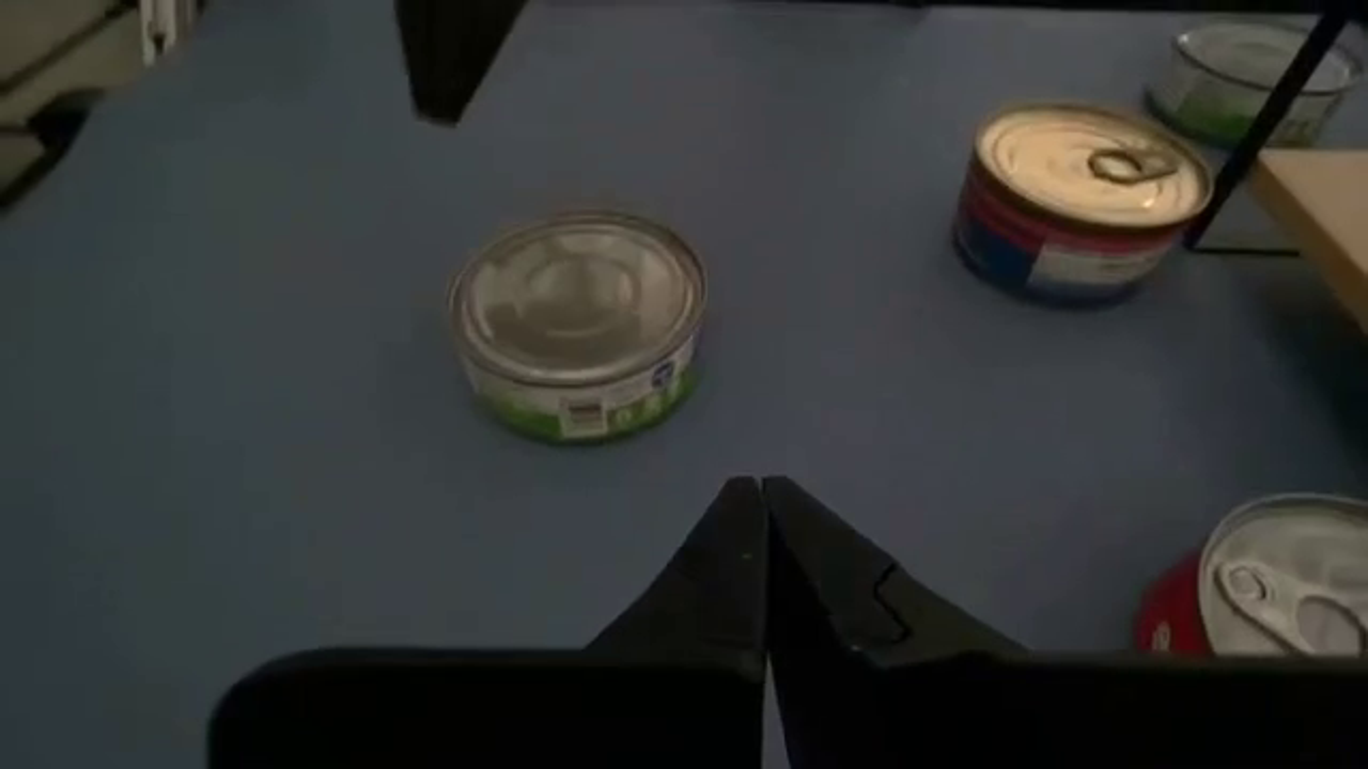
Q: Any idea how wide the green-labelled tin seen at (x=578, y=300) is? Use mm.
A: 80
Q: Which one's nearer, the red-sided tin seen at (x=1266, y=594) or the green-labelled tin seen at (x=578, y=300)?
A: red-sided tin
Q: How far does the camera sit from the blue-sided tin seen at (x=1084, y=193)? Use mm.
A: 254
Q: Please report the distance between the lens and the barcode seen at (x=582, y=415). Use mm.
A: 218
